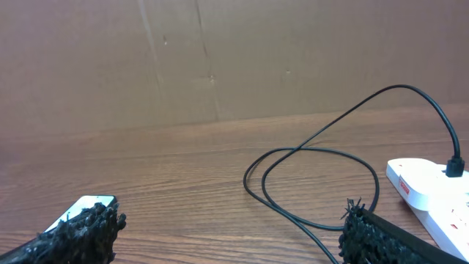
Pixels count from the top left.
Operator: A mislabeled point sits on the phone at x=85, y=202 although it was supposed to mark the white adapter block at x=434, y=193. Is the mistake an offset to the left or right?
Options: left | right
Robot: left
Operator: To widen the gap between the phone at x=85, y=202 and the white adapter block at x=434, y=193 by moving only the white adapter block at x=434, y=193, should it be shoved left or right in the image?
Options: right | left
Robot: right
